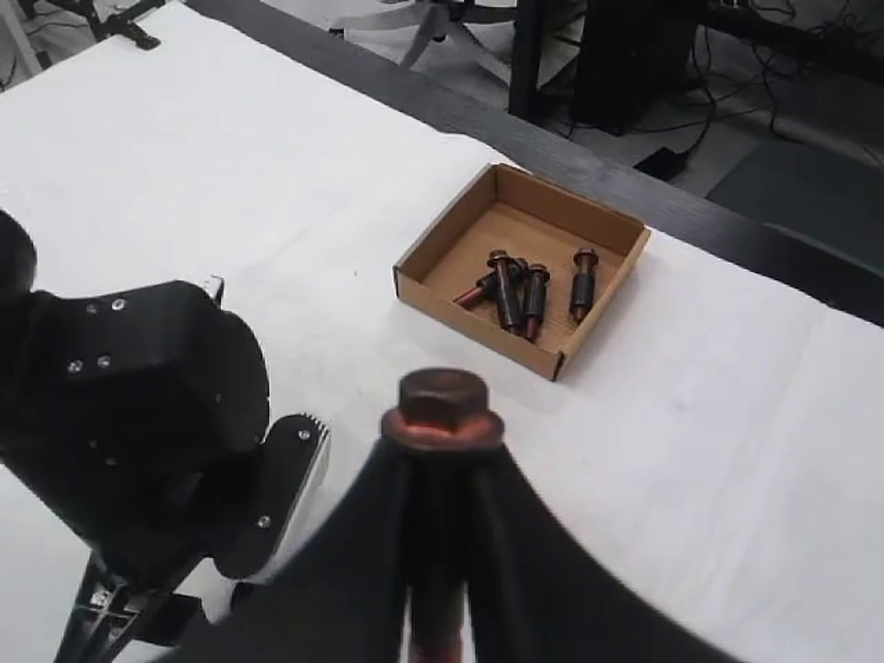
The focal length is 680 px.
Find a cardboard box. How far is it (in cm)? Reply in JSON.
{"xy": [511, 210], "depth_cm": 62.4}
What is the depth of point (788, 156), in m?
1.134
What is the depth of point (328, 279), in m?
0.573
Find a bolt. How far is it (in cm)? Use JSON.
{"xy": [499, 261], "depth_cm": 55.3}
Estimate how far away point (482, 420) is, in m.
0.109
